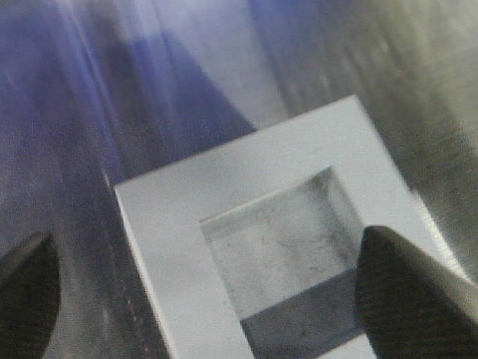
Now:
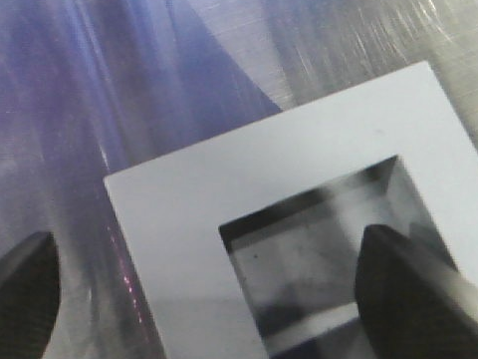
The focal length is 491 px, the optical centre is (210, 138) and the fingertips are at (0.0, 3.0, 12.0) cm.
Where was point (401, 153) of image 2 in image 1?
[335, 164]
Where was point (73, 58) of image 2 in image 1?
[83, 96]
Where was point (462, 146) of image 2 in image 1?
[379, 159]
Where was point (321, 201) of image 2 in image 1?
[279, 203]
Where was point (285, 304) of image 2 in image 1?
[251, 281]
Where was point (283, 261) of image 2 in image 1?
[249, 248]
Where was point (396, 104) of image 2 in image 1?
[332, 128]
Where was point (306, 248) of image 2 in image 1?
[267, 238]
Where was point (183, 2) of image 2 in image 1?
[181, 49]
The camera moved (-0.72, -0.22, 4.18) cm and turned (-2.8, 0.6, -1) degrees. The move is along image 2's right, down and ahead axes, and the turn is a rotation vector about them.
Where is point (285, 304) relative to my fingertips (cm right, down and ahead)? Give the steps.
In image 1: (251, 281)
Lens distortion: small
Without the rotation = (251, 281) rotated by (2.8, -0.6, 1) degrees = (243, 256)
Parallax in y = 256 − 304 = -48 px
Pixels from centre = 256 − 138 = 118 px
Depth = (focal length × move down − pixels from centre × move ahead) ÷ parallax = (491 × (-0.22) − 118 × 4.18) ÷ (-48) = (-108.02 − 493.24) ÷ (-48) = -601.26 ÷ (-48) = 12.5 cm
Right of the camera = (x − centre x) × depth ÷ focal length = (285 − 210) × 12.5 ÷ 491 = 1.9 cm
Down from the camera = (y − centre y) × depth ÷ focal length = (304 − 138) × 12.5 ÷ 491 = 4.2 cm
From the fingertips = (right, down, depth) − fingertips = (1.9, 4.2, 12.5) − (0.0, 3.0, 12.0) = (1.9, 1.2, 0.5) cm
Between the fingers? maybe
